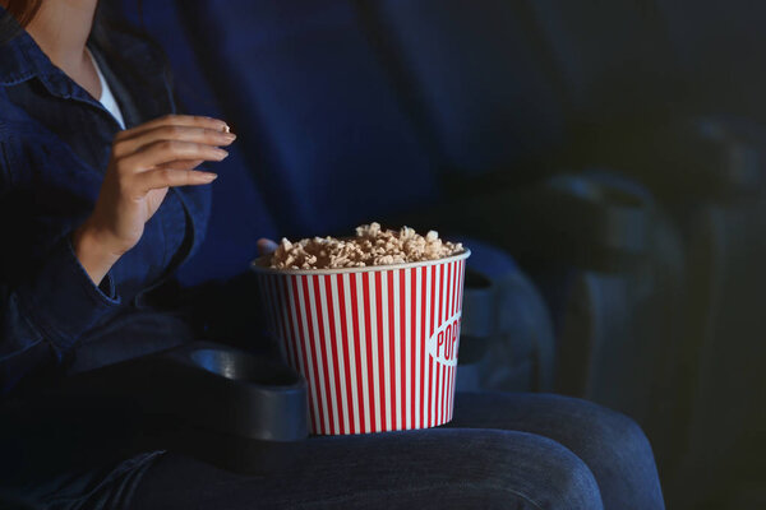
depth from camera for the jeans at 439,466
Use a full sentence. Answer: In this image, the depth of the jeans at 439,466 is roughly 3.2 ft.
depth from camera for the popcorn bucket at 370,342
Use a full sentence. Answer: In this image, the depth of the popcorn bucket at 370,342 is roughly 3.5 ft.
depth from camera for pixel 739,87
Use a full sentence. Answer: In this image, the depth of pixel 739,87 is roughly 4.1 ft.
